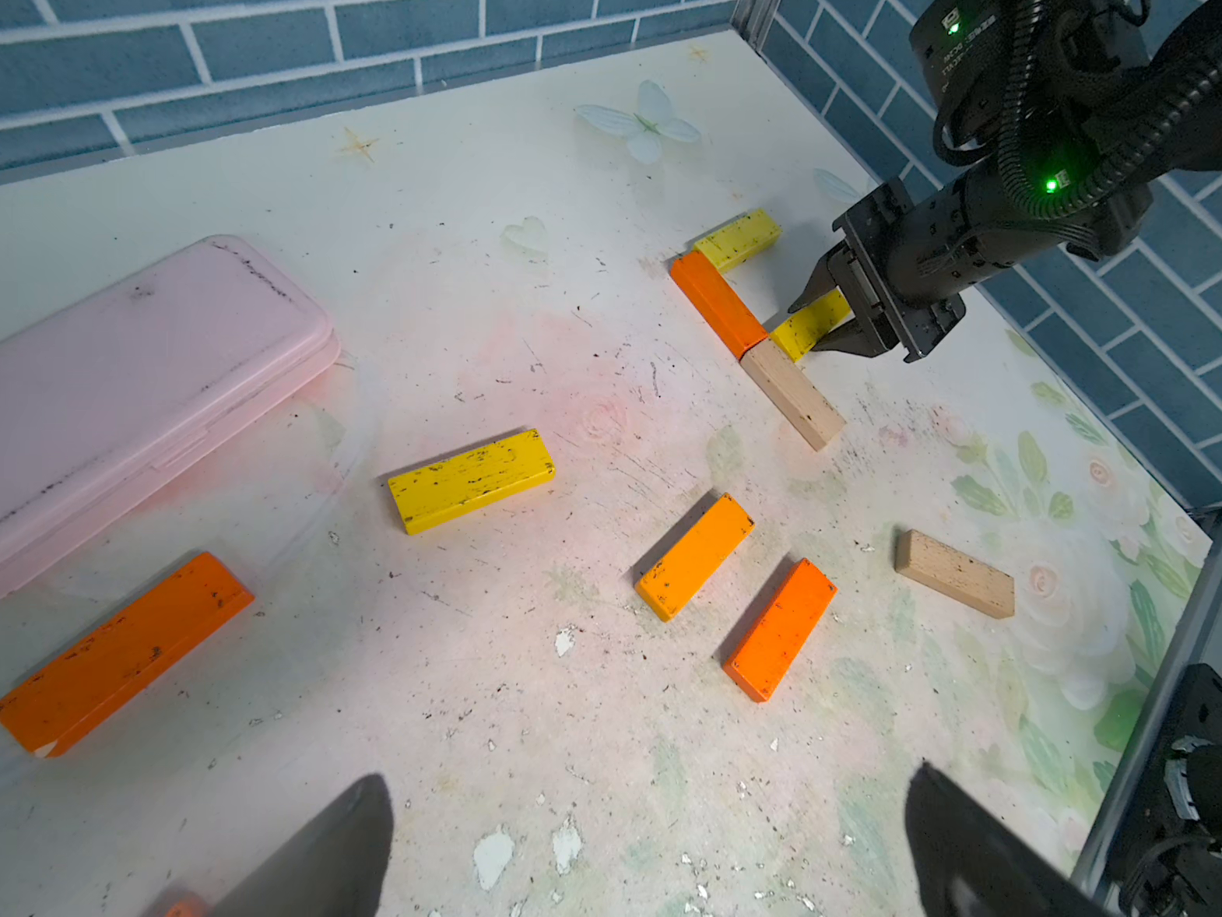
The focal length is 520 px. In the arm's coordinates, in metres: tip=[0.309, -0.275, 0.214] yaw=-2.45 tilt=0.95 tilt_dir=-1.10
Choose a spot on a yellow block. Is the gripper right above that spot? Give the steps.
Yellow block: at (506, 467)
Where the gripper would land: (535, 761)
Gap right in the image ≈ -0.033 m
Gap up in the image ≈ 0.144 m
Image right, in the arm's axes = (cos(yaw), sin(yaw)) = (cos(-2.45), sin(-2.45)) = (-0.770, -0.638)
Image up, in the arm's axes = (-sin(yaw), cos(yaw)) = (0.638, -0.770)
Move = gap right × image right + gap up × image up = -0.033 × (-0.770, -0.638) + 0.144 × (0.638, -0.770) = (0.117, -0.090) m
New position = tip + move = (0.309, -0.275) + (0.117, -0.090) = (0.426, -0.365) m
Distance to move = √(0.117² + (-0.090)²) = 0.148 m
Lined up (within 0.02 m)? 0.148 ≥ 0.02, so no
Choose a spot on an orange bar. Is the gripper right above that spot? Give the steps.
Orange bar: at (107, 669)
Where the gripper would land: (535, 761)
Gap right in the image ≈ -0.188 m
Gap up in the image ≈ 0.035 m
Image right, in the arm's axes = (cos(yaw), sin(yaw)) = (cos(-2.45), sin(-2.45)) = (-0.770, -0.638)
Image up, in the arm's axes = (-sin(yaw), cos(yaw)) = (0.638, -0.770)
Move = gap right × image right + gap up × image up = -0.188 × (-0.770, -0.638) + 0.035 × (0.638, -0.770) = (0.167, 0.093) m
New position = tip + move = (0.309, -0.275) + (0.167, 0.093) = (0.476, -0.182) m
Distance to move = √(0.167² + 0.093²) = 0.191 m
Lined up (within 0.02 m)? 0.191 ≥ 0.02, so no
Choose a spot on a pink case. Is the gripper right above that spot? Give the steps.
Pink case: at (60, 425)
Where the gripper would land: (535, 761)
Gap right in the image ≈ -0.231 m
Gap up in the image ≈ 0.132 m
Image right, in the arm's axes = (cos(yaw), sin(yaw)) = (cos(-2.45), sin(-2.45)) = (-0.770, -0.638)
Image up, in the arm's axes = (-sin(yaw), cos(yaw)) = (0.638, -0.770)
Move = gap right × image right + gap up × image up = -0.231 × (-0.770, -0.638) + 0.132 × (0.638, -0.770) = (0.262, 0.046) m
New position = tip + move = (0.309, -0.275) + (0.262, 0.046) = (0.571, -0.229) m
Distance to move = √(0.262² + 0.046²) = 0.266 m
Lined up (within 0.02 m)? 0.266 ≥ 0.02, so no
